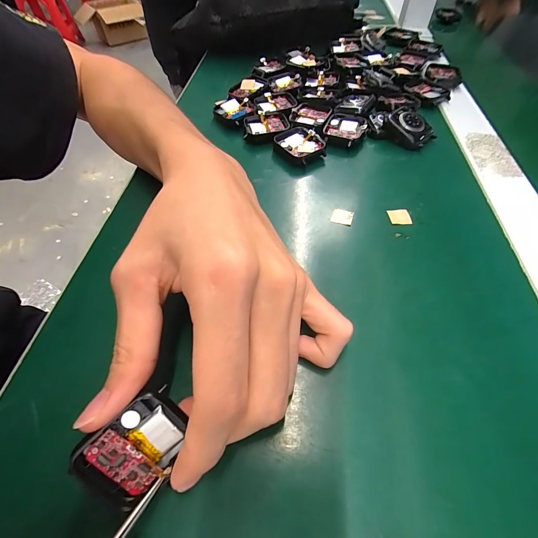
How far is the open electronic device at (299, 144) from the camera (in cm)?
26.4
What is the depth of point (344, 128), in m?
0.272
